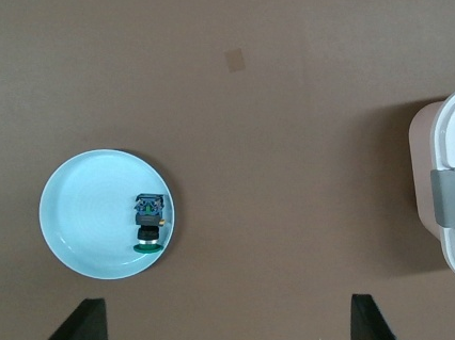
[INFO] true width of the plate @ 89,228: 7.3 in.
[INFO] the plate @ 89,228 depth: 23.3 in.
